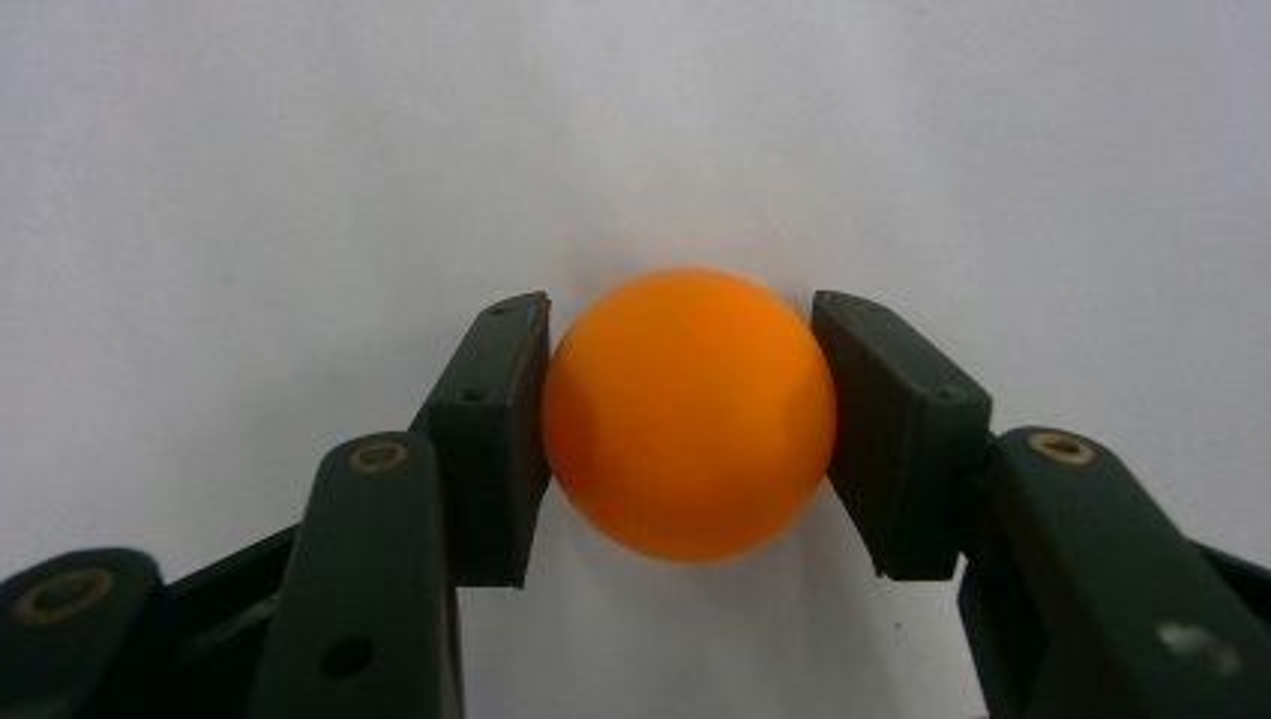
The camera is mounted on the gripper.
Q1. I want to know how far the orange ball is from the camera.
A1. 7.7 cm

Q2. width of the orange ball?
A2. 3.7 cm

